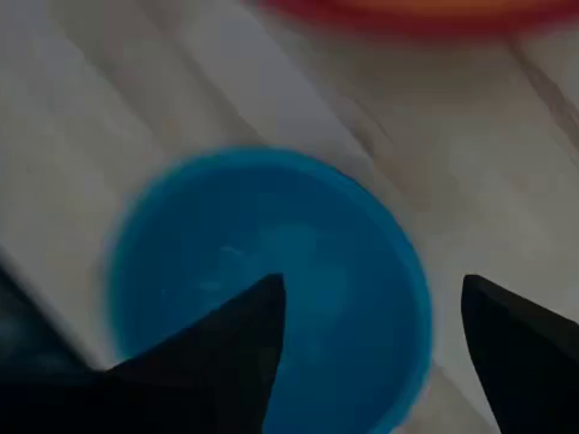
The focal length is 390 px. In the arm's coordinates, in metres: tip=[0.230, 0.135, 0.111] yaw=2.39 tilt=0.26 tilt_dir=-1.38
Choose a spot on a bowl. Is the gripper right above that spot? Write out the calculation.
Bowl: at (253, 212)
Spot straight below the gripper: (393, 236)
Error right in the picture ≈ -0.081 m
Error up in the picture ≈ 0.000 m
Picture right, in the arm's axes = (cos(yaw), sin(yaw)) = (cos(2.39), sin(2.39)) = (-0.731, 0.683)
Picture up, in the arm's axes = (-sin(yaw), cos(yaw)) = (-0.683, -0.731)
Move = error right × picture right + error up × picture up = -0.081 × (-0.731, 0.683) + 0.000 × (-0.683, -0.731) = (0.059, -0.055) m
Goal = tip + move = (0.230, 0.135) + (0.059, -0.055) = (0.289, 0.080) m
Length of the move = √(0.059² + (-0.055)²) = 0.081 m
Lined up (within 0.02 m)? 0.081 ≥ 0.02, so no
